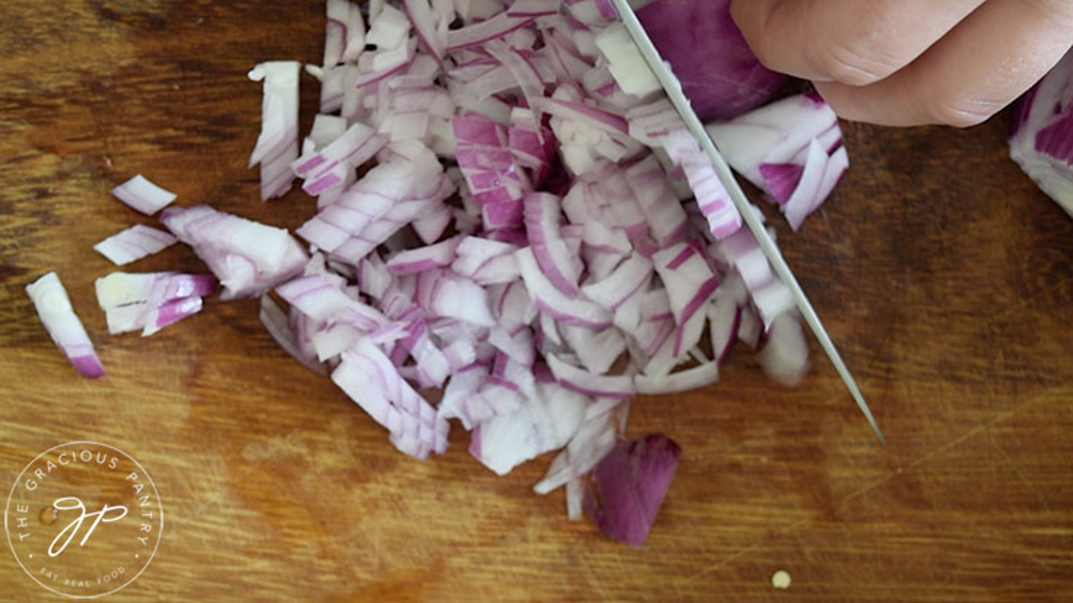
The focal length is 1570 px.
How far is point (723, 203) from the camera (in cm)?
25.2
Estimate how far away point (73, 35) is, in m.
0.265
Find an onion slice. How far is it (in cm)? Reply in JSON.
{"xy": [64, 324], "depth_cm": 26.3}
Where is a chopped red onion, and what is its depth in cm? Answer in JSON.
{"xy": [238, 248], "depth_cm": 26.1}
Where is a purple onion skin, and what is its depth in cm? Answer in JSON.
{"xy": [631, 486], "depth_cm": 26.6}
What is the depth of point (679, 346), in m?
0.265
